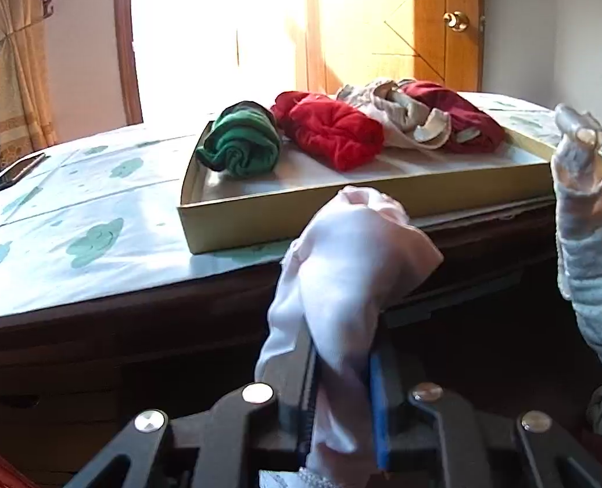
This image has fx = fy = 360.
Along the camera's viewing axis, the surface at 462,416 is 7 cm out.
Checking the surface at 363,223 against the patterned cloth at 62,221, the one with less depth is the surface at 363,223.
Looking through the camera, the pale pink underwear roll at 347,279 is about 10 cm away.
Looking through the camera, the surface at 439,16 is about 88 cm away.
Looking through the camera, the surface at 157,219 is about 24 cm away.
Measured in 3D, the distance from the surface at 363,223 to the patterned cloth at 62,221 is 28 cm.
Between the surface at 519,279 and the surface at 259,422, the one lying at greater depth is the surface at 519,279.
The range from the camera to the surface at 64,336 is 17 cm.
